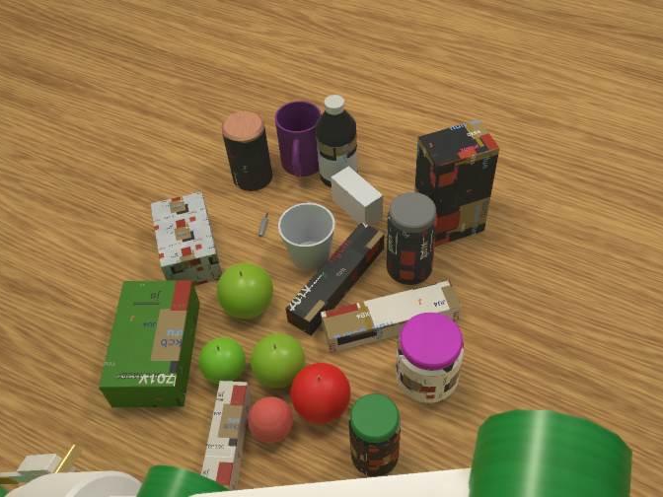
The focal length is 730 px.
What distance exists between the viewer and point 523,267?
42.60 inches

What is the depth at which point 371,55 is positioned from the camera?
4.605 feet

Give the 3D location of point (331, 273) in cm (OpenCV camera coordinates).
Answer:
(0.1, 3.6, 104.6)

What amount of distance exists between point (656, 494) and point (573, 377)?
6.84 inches

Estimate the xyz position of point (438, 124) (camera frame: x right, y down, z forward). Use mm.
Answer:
(188, -218, 1278)

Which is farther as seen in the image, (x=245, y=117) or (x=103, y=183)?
(x=103, y=183)

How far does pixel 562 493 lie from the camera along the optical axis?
0.229 m

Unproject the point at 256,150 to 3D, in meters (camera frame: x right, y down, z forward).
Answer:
(-0.116, -0.152, 1.131)

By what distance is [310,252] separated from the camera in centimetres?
104.7

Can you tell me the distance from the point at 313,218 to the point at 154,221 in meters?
0.235

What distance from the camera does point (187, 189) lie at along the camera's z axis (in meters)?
1.212

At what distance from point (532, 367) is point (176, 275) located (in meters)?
0.518

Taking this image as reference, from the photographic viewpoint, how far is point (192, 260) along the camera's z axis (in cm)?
104.6

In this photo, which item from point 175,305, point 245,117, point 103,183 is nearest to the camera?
point 175,305

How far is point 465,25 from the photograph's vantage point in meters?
1.449

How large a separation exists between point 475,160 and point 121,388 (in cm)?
55.1

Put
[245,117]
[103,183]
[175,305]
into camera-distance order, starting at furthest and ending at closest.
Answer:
[103,183], [245,117], [175,305]

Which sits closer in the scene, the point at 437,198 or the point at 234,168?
the point at 437,198

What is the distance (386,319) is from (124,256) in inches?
16.69

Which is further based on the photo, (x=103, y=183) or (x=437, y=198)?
(x=103, y=183)

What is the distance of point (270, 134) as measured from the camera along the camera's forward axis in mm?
1283

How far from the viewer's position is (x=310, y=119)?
120.7cm

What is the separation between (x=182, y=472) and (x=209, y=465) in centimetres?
48.5
